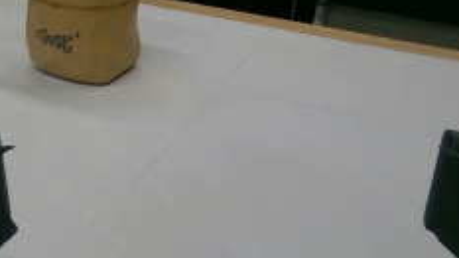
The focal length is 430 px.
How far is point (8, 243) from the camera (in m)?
0.185
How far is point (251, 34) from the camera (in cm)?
42.0
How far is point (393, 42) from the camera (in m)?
0.471
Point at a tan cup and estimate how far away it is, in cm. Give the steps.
Pixel: (81, 28)
Edges: (26, 19), (136, 19)
Span in the image = 136 - 26 = 110 px
Real span ≈ 7.9 cm
Distance from the camera = focal length * real span / span in the image = 430 * 7.9 / 110 = 30.9 cm
